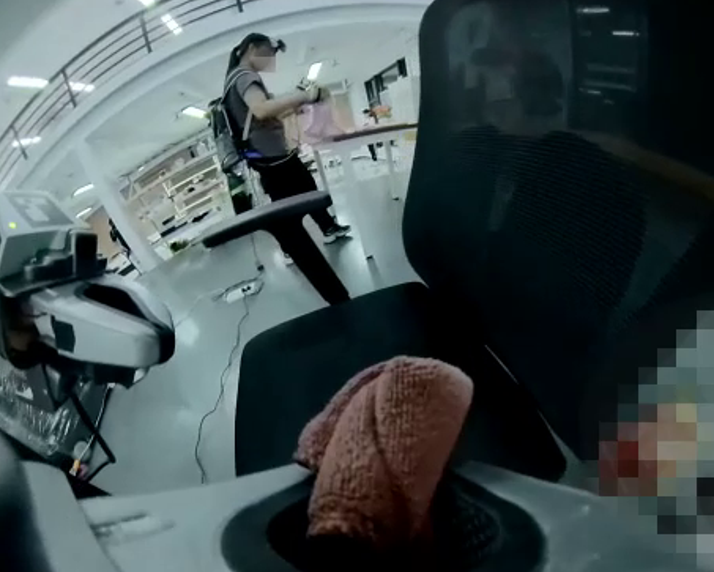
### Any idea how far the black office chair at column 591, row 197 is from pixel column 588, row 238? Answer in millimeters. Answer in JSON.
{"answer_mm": 34}

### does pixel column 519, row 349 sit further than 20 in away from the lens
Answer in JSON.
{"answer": false}

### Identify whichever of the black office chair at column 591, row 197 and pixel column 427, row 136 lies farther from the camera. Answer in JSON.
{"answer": "pixel column 427, row 136"}

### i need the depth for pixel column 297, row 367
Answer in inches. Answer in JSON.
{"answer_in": 16.9}

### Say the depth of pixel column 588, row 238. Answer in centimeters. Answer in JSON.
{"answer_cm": 14.9}

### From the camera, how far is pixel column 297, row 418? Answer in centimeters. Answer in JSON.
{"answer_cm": 34.6}

